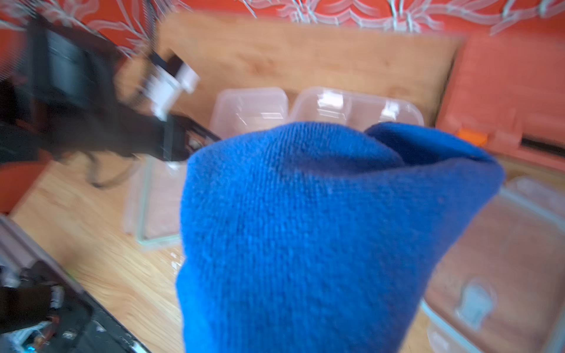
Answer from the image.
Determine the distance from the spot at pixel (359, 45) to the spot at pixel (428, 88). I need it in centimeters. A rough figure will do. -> ~17 centimeters
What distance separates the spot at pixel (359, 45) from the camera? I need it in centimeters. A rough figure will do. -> ~44 centimeters
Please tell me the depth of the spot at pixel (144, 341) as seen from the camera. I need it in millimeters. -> ~320 millimeters
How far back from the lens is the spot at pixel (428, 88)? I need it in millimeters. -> ~371 millimeters
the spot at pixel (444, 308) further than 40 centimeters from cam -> no
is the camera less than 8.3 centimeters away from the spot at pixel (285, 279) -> yes
